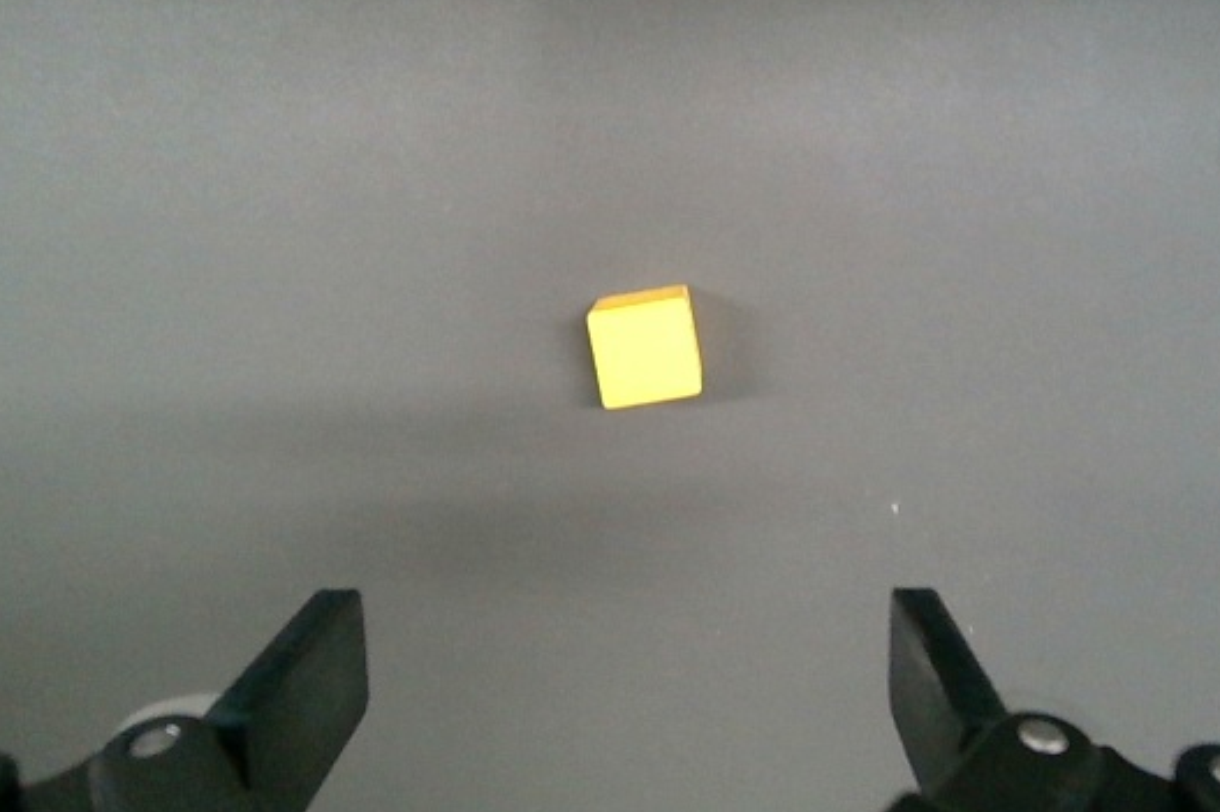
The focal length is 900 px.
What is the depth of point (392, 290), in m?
0.495
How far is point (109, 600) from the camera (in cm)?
52.7
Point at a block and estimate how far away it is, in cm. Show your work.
Location: (644, 336)
Opposite edges: (595, 355), (695, 339)
Apparent span = sqrt((695 - 595)^2 + (355 - 339)^2) = 101 px
Physical span ≈ 5.0 cm
Depth = focal length * physical span / apparent span = 900 * 5.0 / 101 = 44.6 cm
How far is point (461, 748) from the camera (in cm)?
53.3
